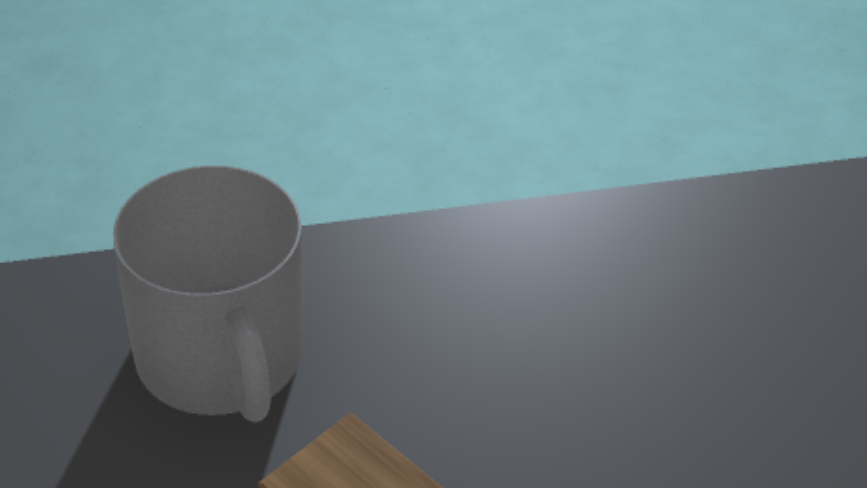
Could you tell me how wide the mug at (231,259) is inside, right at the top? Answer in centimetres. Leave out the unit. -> 8
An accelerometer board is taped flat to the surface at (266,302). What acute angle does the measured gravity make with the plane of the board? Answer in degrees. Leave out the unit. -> 0
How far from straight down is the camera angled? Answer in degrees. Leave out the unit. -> 46
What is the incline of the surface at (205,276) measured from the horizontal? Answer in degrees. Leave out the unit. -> 88
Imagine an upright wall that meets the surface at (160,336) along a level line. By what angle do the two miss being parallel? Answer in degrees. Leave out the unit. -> 1
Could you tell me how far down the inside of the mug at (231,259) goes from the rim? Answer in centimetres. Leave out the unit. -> 7
